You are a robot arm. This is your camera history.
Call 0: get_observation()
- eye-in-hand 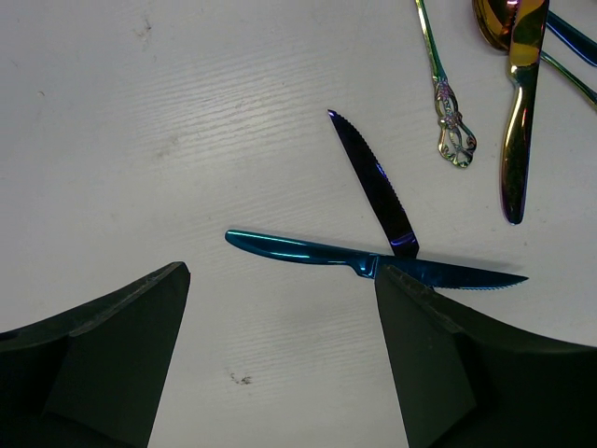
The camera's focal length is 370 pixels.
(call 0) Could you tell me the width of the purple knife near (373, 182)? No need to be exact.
0.02 metres
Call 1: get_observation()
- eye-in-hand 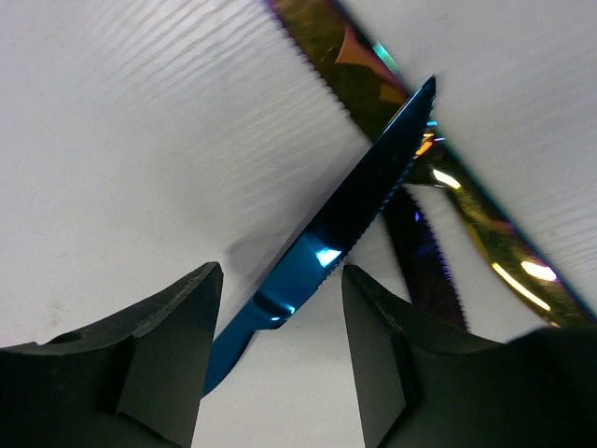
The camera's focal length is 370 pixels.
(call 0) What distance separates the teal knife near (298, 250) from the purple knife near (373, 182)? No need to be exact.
0.07 metres
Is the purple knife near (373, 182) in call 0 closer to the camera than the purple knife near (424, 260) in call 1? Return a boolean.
False
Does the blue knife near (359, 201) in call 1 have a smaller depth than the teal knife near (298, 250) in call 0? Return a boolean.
True
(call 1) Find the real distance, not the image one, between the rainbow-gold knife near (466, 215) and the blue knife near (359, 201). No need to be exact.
0.04 metres
